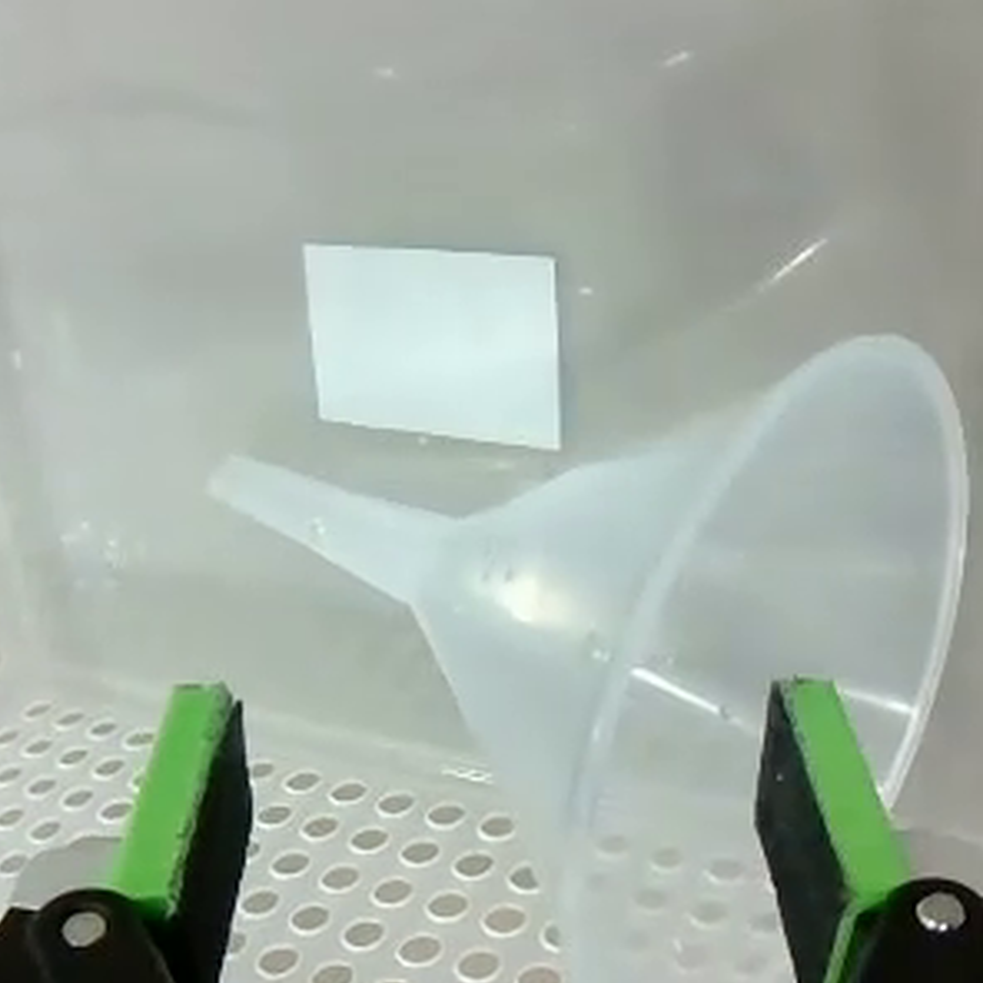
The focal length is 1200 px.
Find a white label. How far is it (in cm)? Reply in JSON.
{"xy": [433, 347], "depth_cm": 22.2}
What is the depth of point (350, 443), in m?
0.238
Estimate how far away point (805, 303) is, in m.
0.188
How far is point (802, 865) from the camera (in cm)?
12.1
